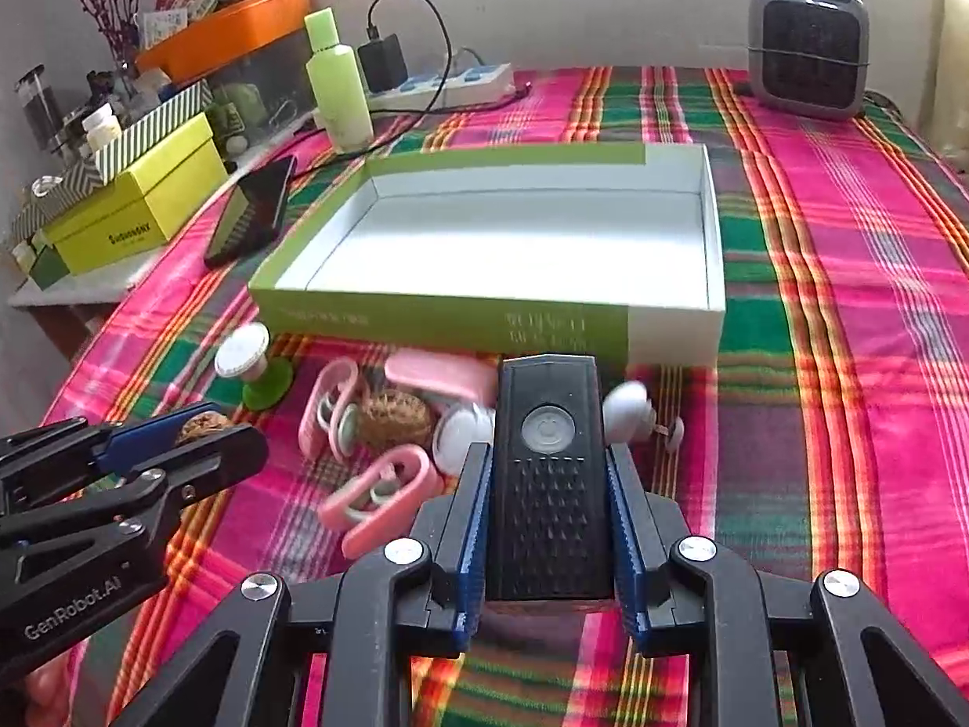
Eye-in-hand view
Input: Seen from the camera, does reaching the remote from its left put the hand between the clips and the remote?
Output: yes
Input: Would the clips need a longer hook than the remote to pull it in to the camera?
Output: yes
Input: Suppose you skip the clips except when it is farther from the camera than the remote. Do you skip the clips?
Output: no
Input: If the box drawn around the clips is expanded until it covers the remote too, which vertical edge of the box stays where it was, the right or left one?
Output: left
